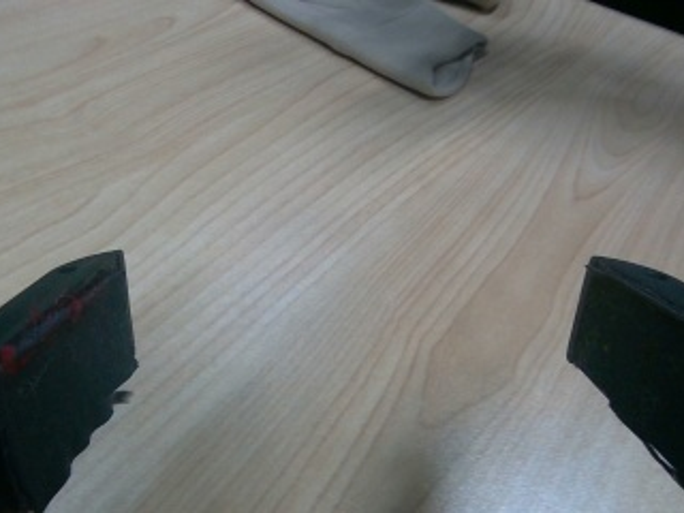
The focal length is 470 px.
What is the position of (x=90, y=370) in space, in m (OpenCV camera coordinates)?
(-0.040, 0.018, 0.071)

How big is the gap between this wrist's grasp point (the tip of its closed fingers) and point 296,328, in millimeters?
31

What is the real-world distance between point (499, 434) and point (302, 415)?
53 mm

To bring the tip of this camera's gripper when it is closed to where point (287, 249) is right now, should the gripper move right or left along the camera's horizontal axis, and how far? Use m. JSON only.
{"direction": "left", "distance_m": 0.020}

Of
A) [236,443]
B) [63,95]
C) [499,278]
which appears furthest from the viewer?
[63,95]

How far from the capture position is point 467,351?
0.143 metres

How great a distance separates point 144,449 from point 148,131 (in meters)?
0.128

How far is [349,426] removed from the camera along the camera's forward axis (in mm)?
121

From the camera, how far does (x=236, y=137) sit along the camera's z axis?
0.191 meters

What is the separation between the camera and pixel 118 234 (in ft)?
0.486

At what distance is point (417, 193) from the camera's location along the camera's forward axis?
0.187 meters

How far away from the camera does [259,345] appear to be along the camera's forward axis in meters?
0.131

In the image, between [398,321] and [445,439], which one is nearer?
[445,439]

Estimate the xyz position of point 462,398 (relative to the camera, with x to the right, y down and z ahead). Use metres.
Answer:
(0.033, 0.040, 0.132)

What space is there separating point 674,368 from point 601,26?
339 mm

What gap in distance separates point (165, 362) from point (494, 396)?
0.303 ft

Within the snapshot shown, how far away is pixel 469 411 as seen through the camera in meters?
0.130

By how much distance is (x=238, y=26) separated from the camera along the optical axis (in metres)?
0.255

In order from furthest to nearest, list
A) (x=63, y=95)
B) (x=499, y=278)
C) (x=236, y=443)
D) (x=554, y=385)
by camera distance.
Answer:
(x=63, y=95) → (x=499, y=278) → (x=554, y=385) → (x=236, y=443)

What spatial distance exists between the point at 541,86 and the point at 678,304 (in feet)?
0.733

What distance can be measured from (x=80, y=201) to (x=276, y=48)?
0.141 metres

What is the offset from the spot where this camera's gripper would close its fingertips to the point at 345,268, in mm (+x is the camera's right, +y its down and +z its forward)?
(0, -4, 42)

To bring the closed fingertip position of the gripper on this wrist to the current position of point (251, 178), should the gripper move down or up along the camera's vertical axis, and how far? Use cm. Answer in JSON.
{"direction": "up", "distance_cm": 3.7}

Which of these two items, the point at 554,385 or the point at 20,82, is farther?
the point at 20,82

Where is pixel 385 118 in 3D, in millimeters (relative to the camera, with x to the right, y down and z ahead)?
(20, -64, 218)

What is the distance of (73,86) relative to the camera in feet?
0.641

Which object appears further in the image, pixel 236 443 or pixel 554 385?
pixel 554 385
